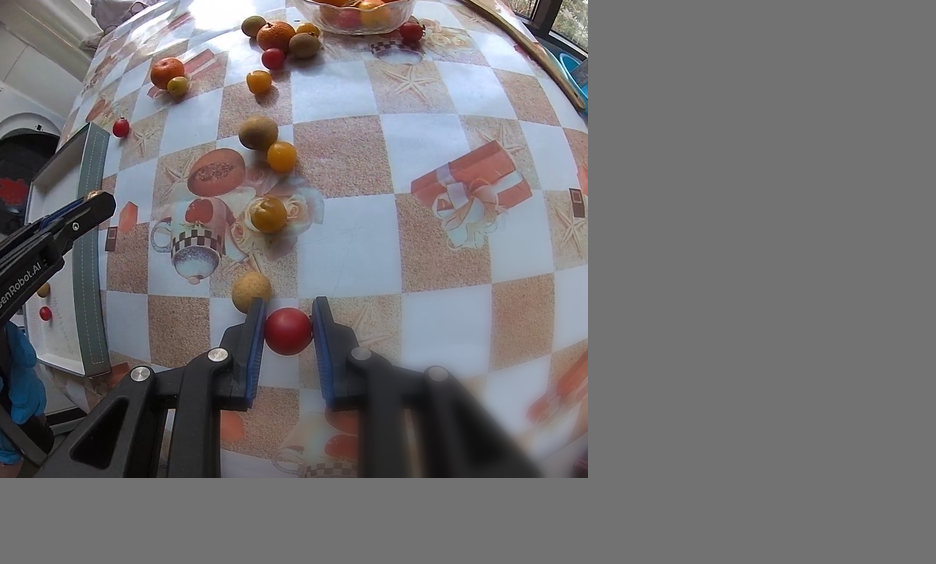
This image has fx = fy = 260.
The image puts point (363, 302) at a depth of 15.2cm.
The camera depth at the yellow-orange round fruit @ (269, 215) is 15.4cm.
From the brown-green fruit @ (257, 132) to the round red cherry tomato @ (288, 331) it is 12.8cm.
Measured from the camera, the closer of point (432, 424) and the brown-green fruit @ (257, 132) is point (432, 424).
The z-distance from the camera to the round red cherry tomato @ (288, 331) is 11.1cm.
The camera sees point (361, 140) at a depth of 16.9cm.
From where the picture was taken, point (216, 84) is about 21.2cm away.
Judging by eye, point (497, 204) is 13.7cm from the camera.
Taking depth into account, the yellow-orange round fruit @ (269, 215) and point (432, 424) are 13.4cm apart.
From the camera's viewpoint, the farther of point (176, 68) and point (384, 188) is point (176, 68).
